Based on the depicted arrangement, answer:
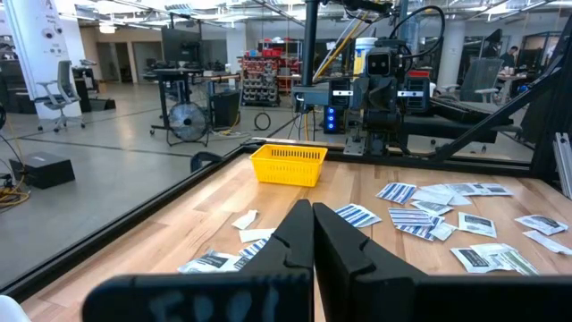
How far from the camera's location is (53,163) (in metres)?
2.483

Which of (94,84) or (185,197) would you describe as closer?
(185,197)

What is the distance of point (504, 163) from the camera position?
782 millimetres

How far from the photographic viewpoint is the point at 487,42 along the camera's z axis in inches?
129.42

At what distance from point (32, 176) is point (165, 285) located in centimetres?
323.1

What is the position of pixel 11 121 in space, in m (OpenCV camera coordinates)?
(-3.603, -0.549, 3.726)

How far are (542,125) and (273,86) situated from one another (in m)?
3.580

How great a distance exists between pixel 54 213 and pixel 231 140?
66.65 inches

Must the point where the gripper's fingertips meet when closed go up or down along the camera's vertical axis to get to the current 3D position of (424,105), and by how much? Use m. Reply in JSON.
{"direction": "up", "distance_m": 0.180}

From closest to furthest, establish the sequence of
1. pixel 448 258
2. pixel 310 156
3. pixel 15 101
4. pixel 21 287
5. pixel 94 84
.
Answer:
pixel 21 287, pixel 448 258, pixel 310 156, pixel 15 101, pixel 94 84

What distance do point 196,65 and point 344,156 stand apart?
3073mm

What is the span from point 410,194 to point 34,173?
117.89 inches

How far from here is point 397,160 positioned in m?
0.786

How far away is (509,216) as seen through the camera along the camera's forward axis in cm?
55.4

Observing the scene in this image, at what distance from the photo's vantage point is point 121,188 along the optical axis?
2338 mm

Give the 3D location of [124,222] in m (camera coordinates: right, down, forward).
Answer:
(-0.283, 0.101, 0.497)

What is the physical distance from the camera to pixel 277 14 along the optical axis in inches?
154.40

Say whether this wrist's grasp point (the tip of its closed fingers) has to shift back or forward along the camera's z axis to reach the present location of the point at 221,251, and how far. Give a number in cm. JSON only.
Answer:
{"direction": "forward", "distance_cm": 33.9}

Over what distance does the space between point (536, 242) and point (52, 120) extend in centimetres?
487.8

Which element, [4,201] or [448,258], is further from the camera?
[4,201]

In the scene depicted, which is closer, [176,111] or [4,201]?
[4,201]

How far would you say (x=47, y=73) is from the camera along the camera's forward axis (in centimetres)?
328.7

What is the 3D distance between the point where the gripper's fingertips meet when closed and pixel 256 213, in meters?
0.457

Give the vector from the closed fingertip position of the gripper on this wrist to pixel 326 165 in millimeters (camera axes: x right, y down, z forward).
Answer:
(94, -15, 685)

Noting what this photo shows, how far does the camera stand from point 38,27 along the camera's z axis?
315.6 cm

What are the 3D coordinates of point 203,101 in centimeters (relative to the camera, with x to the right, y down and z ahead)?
(-111.6, -81.2, 379.0)

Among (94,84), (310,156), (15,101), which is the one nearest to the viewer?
(310,156)
